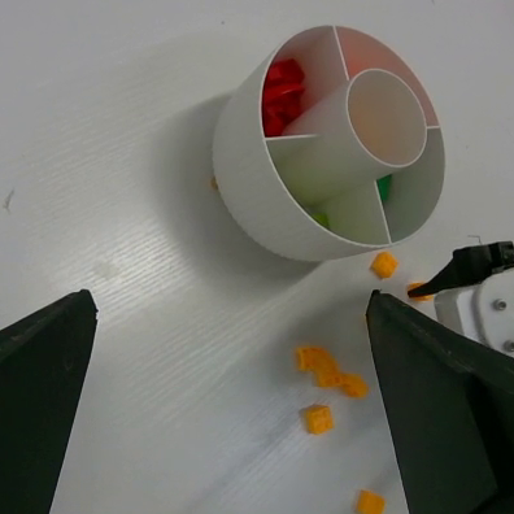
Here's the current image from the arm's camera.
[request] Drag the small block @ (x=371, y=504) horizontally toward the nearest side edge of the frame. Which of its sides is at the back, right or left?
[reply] left
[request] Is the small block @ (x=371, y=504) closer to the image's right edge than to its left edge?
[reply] yes
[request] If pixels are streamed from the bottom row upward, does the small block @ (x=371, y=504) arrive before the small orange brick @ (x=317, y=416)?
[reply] yes
